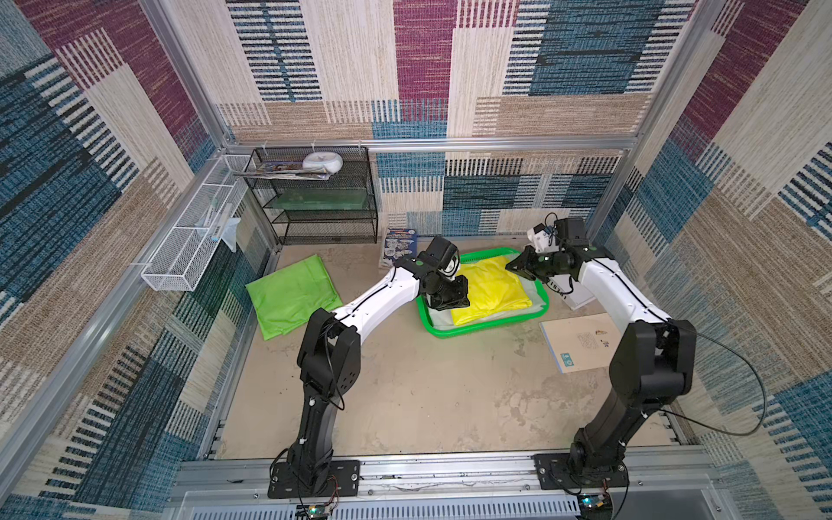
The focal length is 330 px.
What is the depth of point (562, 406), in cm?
85.0
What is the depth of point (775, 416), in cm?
62.3
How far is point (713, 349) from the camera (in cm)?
74.9
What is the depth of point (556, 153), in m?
1.014
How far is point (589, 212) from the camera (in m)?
1.194
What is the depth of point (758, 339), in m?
0.646
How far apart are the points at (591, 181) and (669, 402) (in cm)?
78.6
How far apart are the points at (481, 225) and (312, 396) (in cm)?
87.9
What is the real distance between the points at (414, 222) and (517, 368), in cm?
61.5
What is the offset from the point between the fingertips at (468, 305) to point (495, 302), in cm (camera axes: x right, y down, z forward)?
8.5, -0.4, 5.2
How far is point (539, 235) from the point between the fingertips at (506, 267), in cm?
12.1
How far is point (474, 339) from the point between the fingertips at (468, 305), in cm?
14.5
